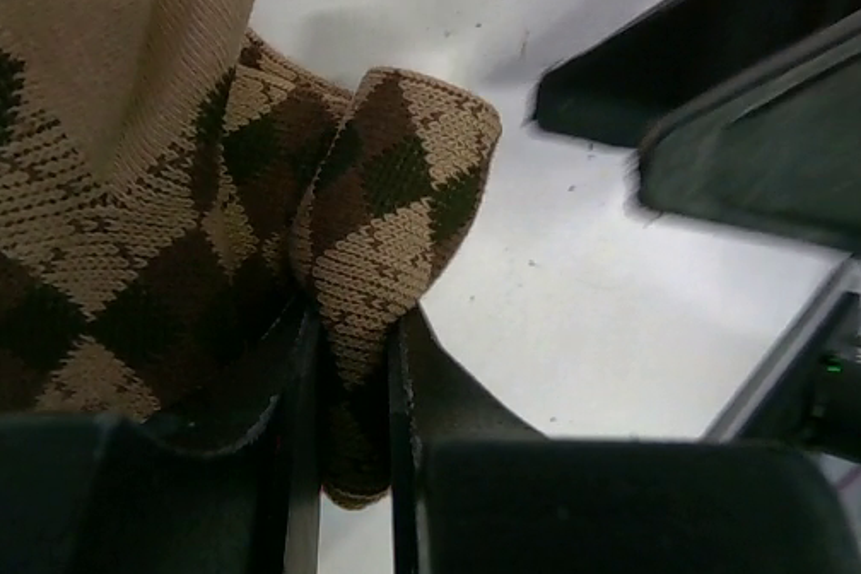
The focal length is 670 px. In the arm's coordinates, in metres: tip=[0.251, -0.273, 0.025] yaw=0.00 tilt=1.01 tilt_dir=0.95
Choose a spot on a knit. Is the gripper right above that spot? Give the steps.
Knit: pixel (361, 236)
Spot straight below the gripper: (338, 295)
Gap right in the picture: about -0.019 m (measured in the arm's xy plane; from this camera angle, the point appears right of the landing spot)
Gap up in the picture: about 0.019 m
Picture right, in the arm's axes = (cos(yaw), sin(yaw)) = (cos(0.00), sin(0.00)) = (1.000, 0.000)
Picture up, in the arm's axes = (-sin(yaw), cos(yaw)) = (0.000, 1.000)
Move = gap right * picture right + gap up * picture up = -0.019 * (1.000, 0.000) + 0.019 * (0.000, 1.000) = (-0.019, 0.019) m
Target = tip + move = (0.251, -0.273) + (-0.019, 0.019) = (0.232, -0.254) m
Distance to move = sqrt((-0.019)^2 + 0.019^2) = 0.027 m
Lined up (within 0.02 m)? 0.027 >= 0.02, so no
